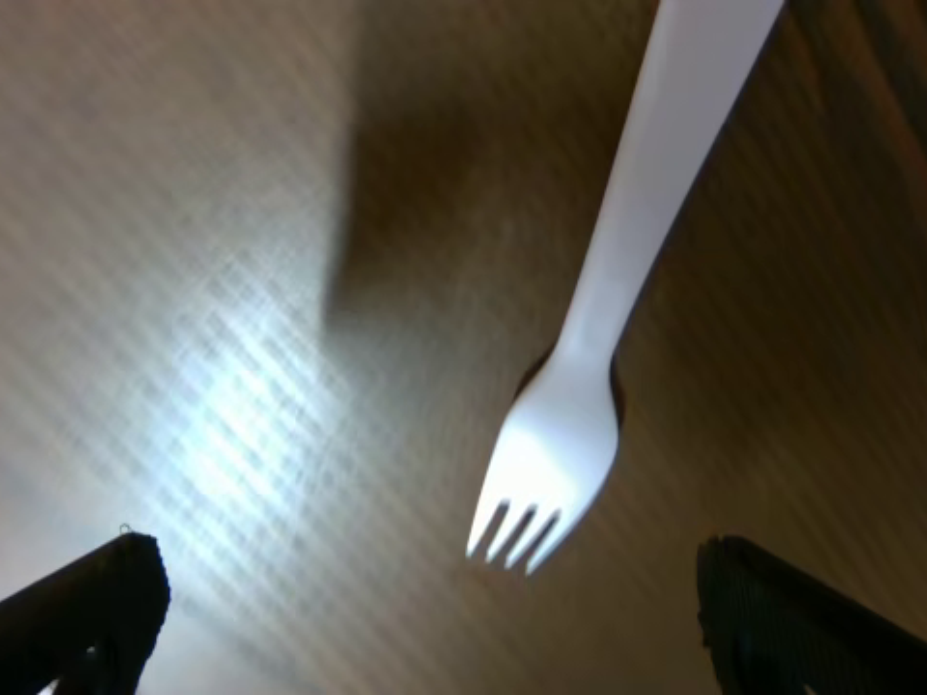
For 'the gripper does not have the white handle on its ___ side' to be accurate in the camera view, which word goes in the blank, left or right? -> left
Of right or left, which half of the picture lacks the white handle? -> left
